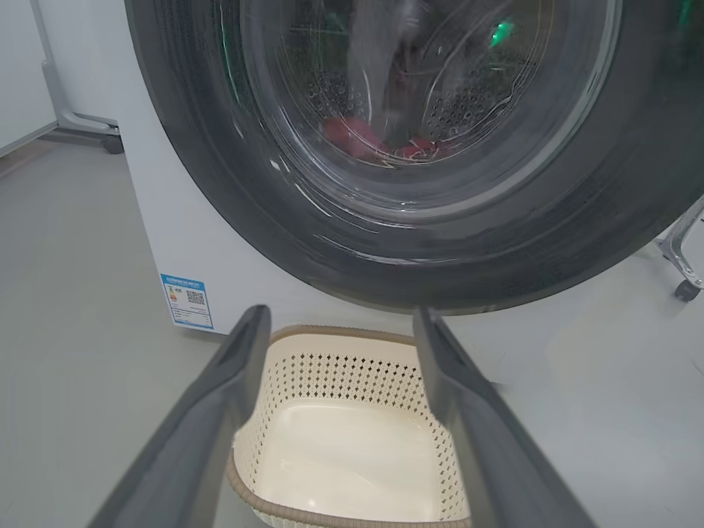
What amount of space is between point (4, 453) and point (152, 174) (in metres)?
0.374

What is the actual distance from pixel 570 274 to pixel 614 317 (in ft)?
1.918

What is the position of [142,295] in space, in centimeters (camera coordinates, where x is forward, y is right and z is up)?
(61.5, -36.0, -5.4)

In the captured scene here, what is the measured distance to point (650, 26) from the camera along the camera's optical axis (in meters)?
0.244

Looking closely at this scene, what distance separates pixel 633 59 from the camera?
0.258 meters

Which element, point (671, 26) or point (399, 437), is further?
point (399, 437)

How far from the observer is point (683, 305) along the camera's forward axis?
0.874 metres

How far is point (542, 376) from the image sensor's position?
63.0 cm

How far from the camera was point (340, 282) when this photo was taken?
0.412m

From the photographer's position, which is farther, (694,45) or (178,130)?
(178,130)

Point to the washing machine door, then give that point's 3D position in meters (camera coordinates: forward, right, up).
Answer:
(232,184), at (0.363, -0.122, 0.081)

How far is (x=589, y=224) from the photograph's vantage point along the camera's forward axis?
32.5cm

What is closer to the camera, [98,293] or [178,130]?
[178,130]

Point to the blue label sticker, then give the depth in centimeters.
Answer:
(188, 301), 52.6 centimeters

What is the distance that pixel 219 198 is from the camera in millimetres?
373

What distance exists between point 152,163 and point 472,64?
0.340 metres

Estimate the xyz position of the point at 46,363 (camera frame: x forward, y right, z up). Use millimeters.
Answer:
(495, -431, -141)

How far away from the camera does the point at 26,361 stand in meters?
0.491

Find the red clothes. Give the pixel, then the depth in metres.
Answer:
(356, 136), 0.392 metres

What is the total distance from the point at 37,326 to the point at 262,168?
1.537 ft
